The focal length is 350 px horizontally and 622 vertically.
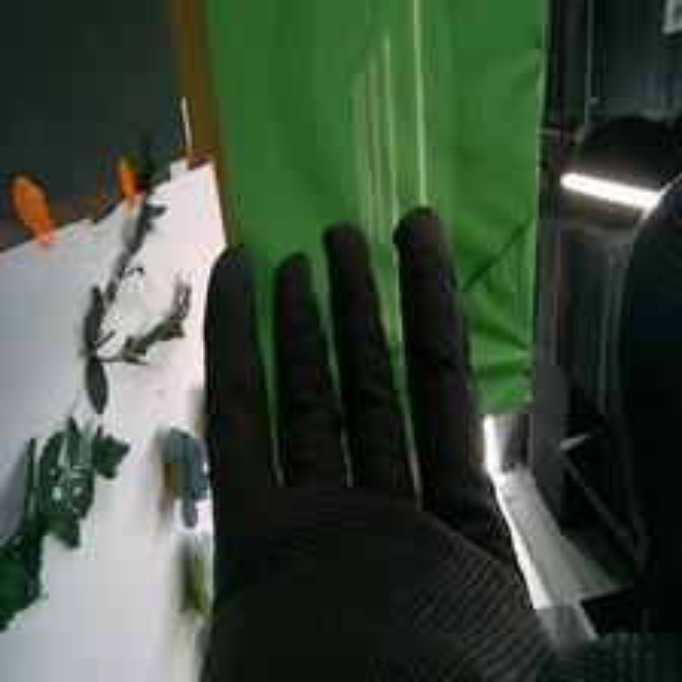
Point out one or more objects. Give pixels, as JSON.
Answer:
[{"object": "white flower", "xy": [141, 305]}]

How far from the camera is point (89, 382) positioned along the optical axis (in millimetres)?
209

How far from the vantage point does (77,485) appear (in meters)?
0.193

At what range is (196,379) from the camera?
0.342 metres

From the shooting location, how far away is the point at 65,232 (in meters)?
0.202

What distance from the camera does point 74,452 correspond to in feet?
0.636

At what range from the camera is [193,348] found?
0.344 metres
